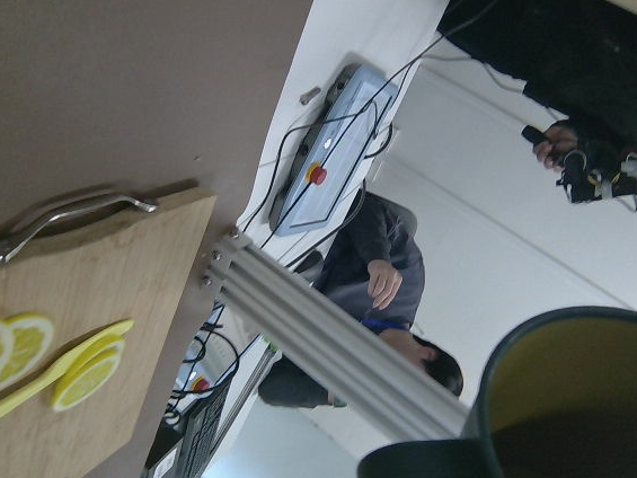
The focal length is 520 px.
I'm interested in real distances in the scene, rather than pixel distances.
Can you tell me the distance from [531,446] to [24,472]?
42.4 centimetres

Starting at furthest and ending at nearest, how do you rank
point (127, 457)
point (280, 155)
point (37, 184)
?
point (280, 155) → point (127, 457) → point (37, 184)

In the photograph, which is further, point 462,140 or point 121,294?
point 462,140

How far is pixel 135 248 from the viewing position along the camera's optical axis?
374mm

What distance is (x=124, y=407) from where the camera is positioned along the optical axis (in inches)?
20.48

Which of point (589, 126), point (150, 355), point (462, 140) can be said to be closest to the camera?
point (150, 355)

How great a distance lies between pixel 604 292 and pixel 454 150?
0.886 metres

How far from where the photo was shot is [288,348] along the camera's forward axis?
1.626ft

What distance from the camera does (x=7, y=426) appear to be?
1.215ft

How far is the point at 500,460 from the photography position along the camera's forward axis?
16.9cm

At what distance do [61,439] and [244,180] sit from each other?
271 millimetres

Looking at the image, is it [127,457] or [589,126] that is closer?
[127,457]

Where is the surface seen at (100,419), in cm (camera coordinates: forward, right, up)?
(49.1, -20.2, -16.8)

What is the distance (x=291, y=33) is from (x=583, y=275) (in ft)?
7.220

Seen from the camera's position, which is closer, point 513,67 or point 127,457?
point 127,457

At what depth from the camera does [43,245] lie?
307 millimetres

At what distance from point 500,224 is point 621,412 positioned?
232.0 cm

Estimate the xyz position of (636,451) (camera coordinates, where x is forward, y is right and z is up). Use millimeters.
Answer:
(152, 93, -62)

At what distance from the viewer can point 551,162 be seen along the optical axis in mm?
1135

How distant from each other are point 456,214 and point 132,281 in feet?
7.142

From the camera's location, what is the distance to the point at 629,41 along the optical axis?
111.7 centimetres

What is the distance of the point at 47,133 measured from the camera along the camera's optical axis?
275mm

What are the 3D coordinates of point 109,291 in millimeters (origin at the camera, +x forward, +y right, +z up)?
(378, -149, -38)
